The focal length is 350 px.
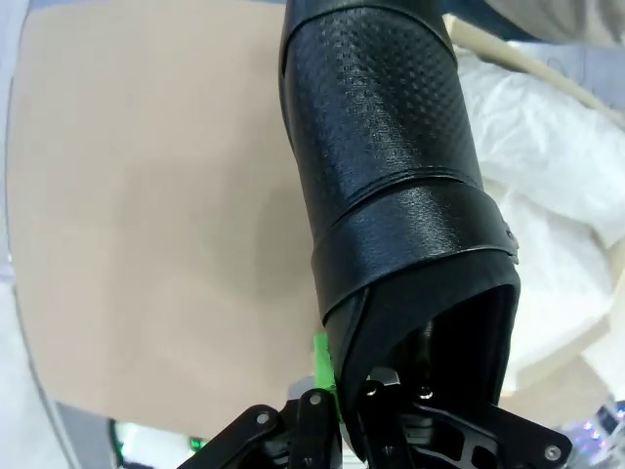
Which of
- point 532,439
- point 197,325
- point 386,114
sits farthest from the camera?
point 197,325

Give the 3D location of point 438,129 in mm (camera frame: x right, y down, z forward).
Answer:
(40, -41, 107)

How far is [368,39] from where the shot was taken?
108mm

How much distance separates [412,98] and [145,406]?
1.815 feet

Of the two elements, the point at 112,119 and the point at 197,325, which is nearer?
the point at 112,119

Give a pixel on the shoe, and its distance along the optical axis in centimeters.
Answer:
[392, 175], 10.1 centimeters

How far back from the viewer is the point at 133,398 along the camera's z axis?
46.3 cm

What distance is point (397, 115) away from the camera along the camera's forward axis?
0.344 ft

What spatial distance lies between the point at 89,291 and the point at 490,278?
18.25 inches

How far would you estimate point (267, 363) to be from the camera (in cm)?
45.1

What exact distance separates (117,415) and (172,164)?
0.423 metres

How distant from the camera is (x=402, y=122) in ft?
0.343

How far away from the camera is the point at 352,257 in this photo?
101mm

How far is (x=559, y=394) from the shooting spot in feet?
1.825

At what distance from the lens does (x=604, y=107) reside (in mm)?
234

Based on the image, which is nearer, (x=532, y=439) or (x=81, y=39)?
(x=532, y=439)

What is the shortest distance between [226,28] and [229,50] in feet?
0.079

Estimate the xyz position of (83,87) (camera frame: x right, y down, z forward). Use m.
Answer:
(-0.262, -0.185, 0.300)
